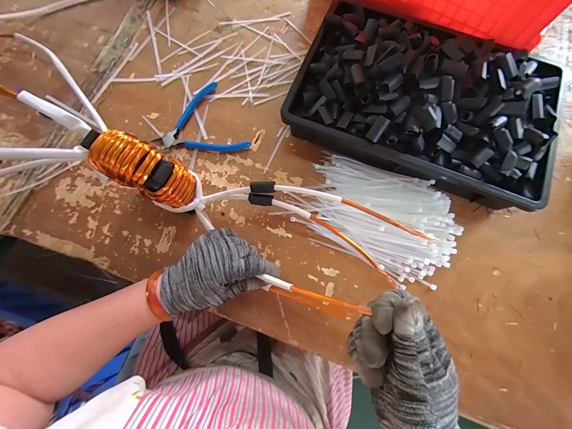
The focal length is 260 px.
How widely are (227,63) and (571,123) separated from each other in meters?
0.593

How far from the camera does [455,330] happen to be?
348mm

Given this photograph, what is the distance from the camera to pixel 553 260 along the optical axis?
1.212 ft

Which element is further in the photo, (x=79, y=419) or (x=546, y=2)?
(x=546, y=2)

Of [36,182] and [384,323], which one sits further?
[36,182]

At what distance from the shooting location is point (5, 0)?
50.0 cm

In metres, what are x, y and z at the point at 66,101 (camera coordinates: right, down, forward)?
(-0.376, -0.194, 0.439)

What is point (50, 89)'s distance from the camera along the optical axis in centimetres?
45.6

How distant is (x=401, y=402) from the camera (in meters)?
0.189

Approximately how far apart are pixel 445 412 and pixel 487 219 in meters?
0.308

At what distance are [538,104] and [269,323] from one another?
46.2cm

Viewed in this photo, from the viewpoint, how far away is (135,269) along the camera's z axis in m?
0.367

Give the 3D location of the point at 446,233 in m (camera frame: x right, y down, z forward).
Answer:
(0.224, 0.027, 0.357)

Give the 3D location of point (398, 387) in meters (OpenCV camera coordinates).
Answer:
(0.084, 0.130, 0.192)

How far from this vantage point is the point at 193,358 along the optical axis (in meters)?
0.446

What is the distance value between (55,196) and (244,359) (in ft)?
1.322

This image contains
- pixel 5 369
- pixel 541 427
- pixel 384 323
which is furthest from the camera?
pixel 541 427

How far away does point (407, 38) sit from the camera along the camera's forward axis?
0.354 metres

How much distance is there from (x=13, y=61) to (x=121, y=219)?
0.371m

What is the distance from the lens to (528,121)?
0.346 m

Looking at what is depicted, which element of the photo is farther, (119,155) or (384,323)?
(119,155)

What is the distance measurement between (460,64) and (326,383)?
20.99 inches

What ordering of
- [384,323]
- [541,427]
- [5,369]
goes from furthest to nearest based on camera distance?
[541,427] → [5,369] → [384,323]
